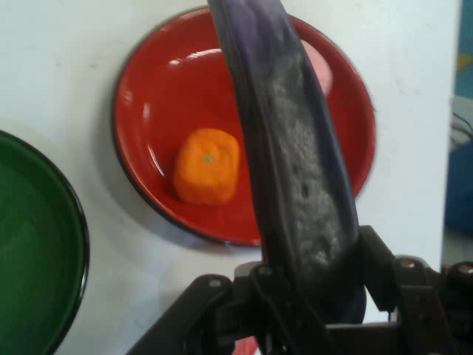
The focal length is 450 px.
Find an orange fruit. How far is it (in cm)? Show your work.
Pixel: (208, 166)
Opposite edges: (203, 204), (209, 128)
Apparent size = √((209 - 203)² + (204 - 128)²) = 76 px
Actual size ≈ 6.5 cm
Distance from the camera = focal length × actual size / apparent size = 450 × 6.5 / 76 = 38.5 cm
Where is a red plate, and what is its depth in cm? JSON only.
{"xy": [148, 119], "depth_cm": 40.9}
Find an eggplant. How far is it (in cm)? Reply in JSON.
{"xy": [296, 170], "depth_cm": 16.5}
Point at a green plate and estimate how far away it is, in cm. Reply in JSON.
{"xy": [30, 243], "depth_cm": 36.0}
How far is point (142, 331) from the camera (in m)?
0.359
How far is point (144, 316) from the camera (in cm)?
36.2
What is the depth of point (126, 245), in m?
0.376
